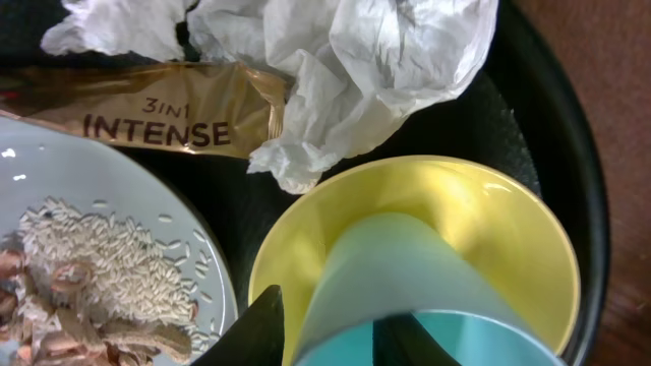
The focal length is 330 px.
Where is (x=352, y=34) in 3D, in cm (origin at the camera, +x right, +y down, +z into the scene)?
(1.1, -5.2, 11.6)

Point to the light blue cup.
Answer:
[408, 275]

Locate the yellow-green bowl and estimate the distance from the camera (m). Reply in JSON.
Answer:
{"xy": [427, 203], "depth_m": 0.145}

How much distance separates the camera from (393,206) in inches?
5.73

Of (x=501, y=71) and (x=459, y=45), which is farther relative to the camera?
(x=501, y=71)

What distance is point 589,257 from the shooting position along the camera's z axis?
14.5 cm

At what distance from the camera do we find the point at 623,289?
0.171 metres

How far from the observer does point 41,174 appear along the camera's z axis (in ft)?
0.522

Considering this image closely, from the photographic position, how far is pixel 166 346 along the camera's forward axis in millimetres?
177

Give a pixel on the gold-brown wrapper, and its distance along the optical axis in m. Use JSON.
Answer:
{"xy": [153, 116], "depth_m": 0.123}

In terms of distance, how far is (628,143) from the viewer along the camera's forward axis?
0.150 metres

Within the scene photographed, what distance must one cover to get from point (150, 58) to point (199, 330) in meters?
0.142

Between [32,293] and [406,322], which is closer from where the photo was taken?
[406,322]

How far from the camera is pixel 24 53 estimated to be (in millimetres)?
145

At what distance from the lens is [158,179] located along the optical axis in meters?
0.139

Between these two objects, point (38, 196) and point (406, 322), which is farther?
point (38, 196)

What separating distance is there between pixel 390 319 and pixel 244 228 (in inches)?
4.32

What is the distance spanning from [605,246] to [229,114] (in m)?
0.168

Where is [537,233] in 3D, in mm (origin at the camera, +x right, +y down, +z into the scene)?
(78, 19, 118)

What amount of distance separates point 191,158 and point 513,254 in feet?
0.486
